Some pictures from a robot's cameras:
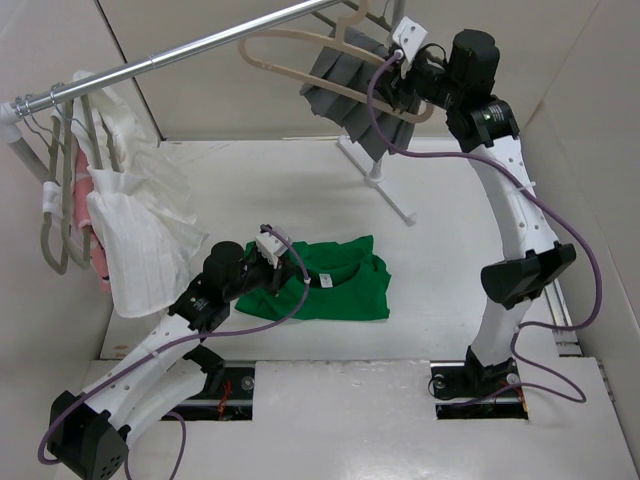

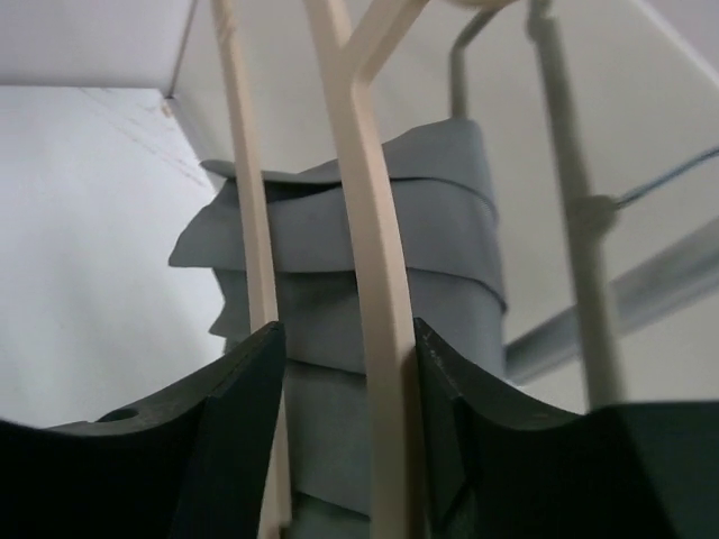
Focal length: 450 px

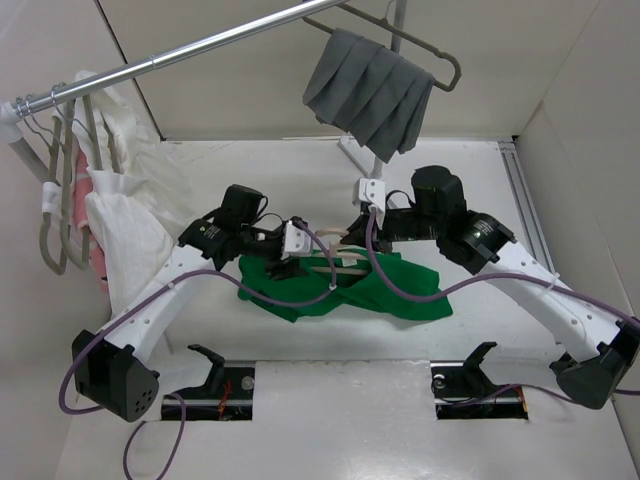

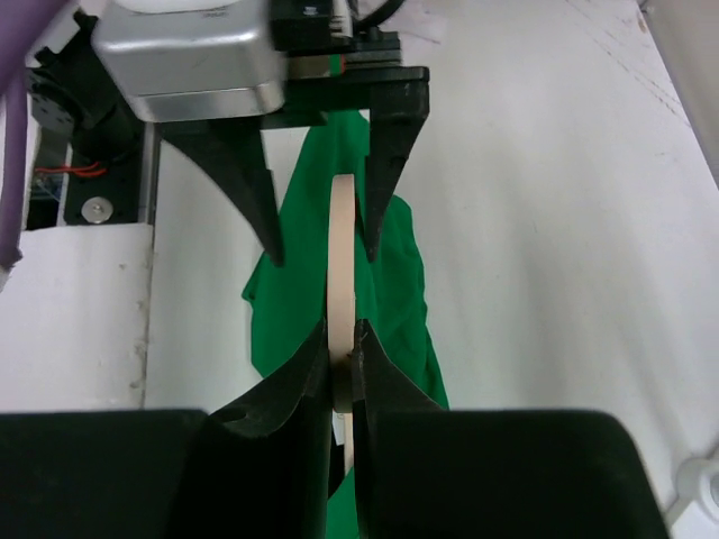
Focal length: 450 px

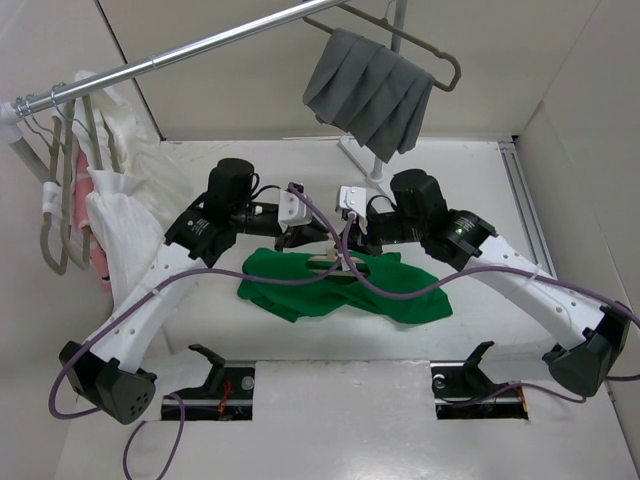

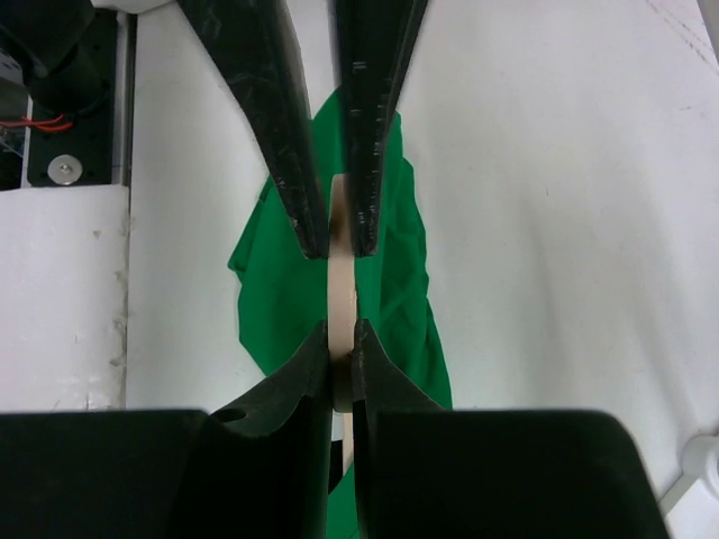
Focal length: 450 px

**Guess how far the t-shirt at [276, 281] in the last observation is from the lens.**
39.4 centimeters, roughly.

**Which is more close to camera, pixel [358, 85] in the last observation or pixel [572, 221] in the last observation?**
Pixel [358, 85] in the last observation is closer to the camera.

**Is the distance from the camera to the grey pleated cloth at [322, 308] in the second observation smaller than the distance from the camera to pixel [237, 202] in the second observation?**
Yes.

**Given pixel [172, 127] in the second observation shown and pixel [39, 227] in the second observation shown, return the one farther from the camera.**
The farther one is pixel [172, 127] in the second observation shown.

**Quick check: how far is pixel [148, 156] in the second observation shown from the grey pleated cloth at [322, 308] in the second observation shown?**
It's about 63.0 centimeters.

